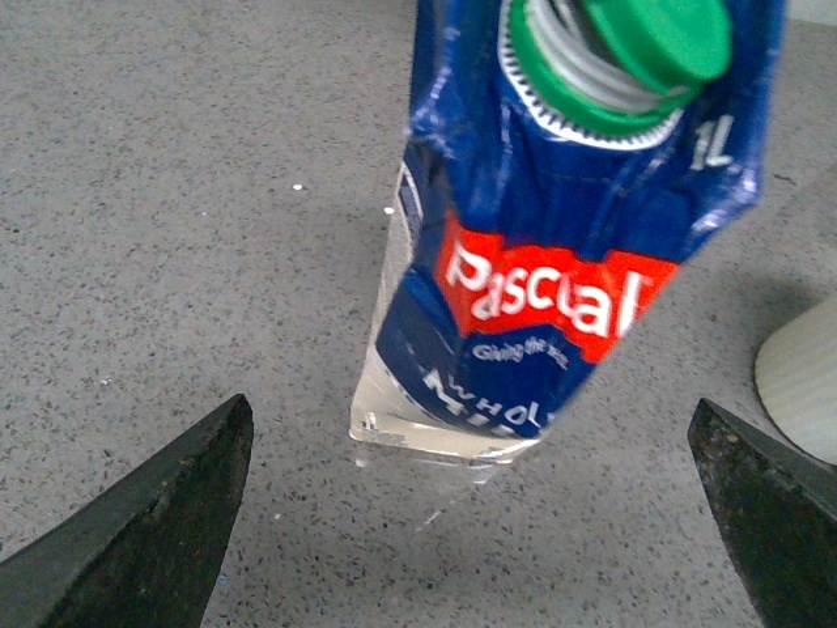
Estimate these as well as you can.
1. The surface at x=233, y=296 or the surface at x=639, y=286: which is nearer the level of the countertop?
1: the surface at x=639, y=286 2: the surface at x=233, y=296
2
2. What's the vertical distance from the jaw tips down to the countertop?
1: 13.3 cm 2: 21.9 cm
1
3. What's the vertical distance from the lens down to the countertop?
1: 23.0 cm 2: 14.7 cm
1
